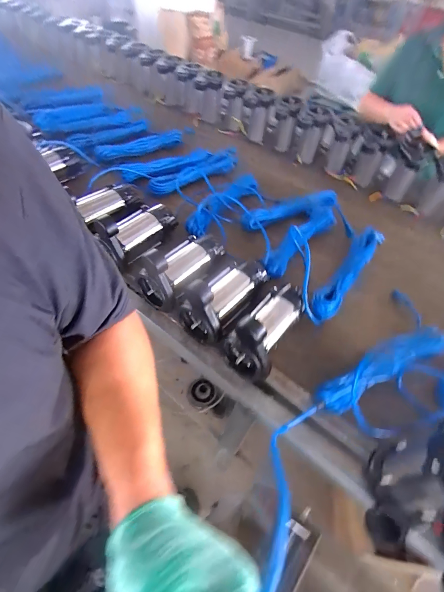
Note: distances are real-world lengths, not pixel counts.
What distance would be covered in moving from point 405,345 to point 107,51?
5.845 feet

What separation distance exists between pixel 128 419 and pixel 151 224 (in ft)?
2.136

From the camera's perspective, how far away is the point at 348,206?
1110mm

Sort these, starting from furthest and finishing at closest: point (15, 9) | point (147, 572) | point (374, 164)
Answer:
point (15, 9) → point (374, 164) → point (147, 572)

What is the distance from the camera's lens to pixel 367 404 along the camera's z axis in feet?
2.010

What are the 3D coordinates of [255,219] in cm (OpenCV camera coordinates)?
(10.0, -23.1, 90.7)

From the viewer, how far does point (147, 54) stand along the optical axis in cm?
128.6

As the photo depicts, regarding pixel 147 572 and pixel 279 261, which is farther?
pixel 279 261

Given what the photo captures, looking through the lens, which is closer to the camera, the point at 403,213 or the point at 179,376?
the point at 403,213

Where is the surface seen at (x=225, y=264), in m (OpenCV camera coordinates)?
(0.008, -0.082, 0.777)

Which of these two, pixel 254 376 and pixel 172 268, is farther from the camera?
pixel 172 268

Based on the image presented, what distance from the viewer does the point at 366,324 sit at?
880mm

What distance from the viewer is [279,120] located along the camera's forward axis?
1167 mm

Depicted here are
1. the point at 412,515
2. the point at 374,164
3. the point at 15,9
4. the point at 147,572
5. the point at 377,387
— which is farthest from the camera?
the point at 15,9

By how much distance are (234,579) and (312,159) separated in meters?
1.390

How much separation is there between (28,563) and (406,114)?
4.707 ft

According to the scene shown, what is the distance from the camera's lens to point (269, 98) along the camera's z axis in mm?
1105

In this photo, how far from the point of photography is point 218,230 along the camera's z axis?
0.897 meters

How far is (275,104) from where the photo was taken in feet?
3.600

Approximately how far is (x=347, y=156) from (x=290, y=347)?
82.0 centimetres

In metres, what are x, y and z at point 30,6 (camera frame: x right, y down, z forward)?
(-1.022, -1.548, 1.611)

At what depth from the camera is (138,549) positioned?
20.1 centimetres

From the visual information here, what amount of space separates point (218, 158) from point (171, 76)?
51.9 centimetres
